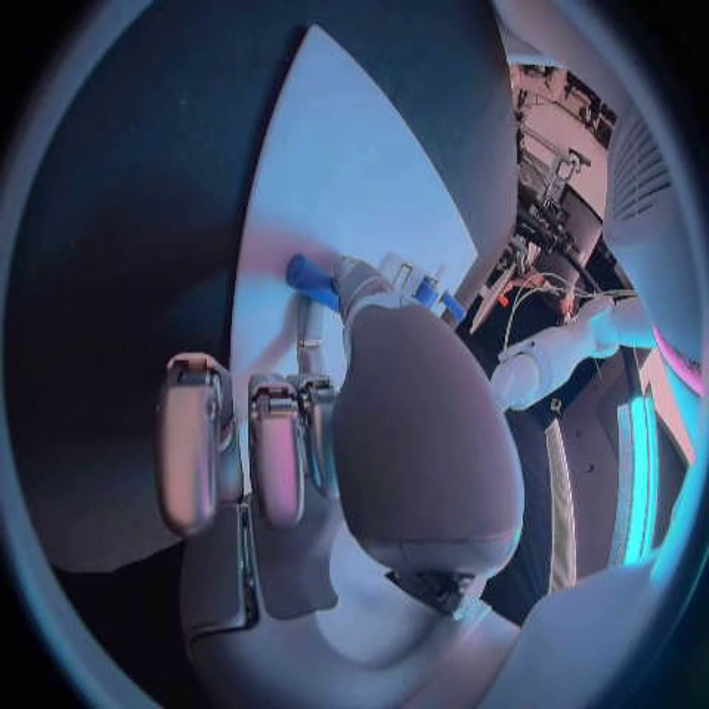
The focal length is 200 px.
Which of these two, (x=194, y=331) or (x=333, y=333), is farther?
(x=333, y=333)

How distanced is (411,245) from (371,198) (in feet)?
0.231

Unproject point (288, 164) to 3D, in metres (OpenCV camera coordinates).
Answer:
(-0.026, -0.065, 0.069)

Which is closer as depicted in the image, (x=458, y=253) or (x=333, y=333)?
(x=333, y=333)

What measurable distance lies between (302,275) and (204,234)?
51mm

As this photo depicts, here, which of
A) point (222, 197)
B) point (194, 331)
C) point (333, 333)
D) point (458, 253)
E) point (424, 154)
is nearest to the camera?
point (222, 197)

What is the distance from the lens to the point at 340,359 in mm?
203

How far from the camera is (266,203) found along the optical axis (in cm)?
7.3

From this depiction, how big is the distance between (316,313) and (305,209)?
5.7 centimetres

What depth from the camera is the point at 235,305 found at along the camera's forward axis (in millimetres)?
91

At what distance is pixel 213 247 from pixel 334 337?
11.7 cm

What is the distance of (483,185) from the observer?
186mm

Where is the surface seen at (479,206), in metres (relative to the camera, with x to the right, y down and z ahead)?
(0.177, -0.162, 0.212)

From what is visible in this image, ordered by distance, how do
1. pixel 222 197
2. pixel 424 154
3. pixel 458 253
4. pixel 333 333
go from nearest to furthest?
pixel 222 197
pixel 424 154
pixel 333 333
pixel 458 253

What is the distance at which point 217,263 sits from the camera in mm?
76

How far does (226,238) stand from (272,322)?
1.99 inches

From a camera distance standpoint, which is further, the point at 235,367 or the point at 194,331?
the point at 235,367

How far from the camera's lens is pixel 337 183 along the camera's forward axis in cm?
8.9

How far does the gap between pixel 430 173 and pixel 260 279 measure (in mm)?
138

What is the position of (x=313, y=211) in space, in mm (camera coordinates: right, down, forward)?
(-18, -58, 91)

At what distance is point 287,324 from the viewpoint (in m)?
0.125

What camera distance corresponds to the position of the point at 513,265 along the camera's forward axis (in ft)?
3.757

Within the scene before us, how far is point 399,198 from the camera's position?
122 millimetres
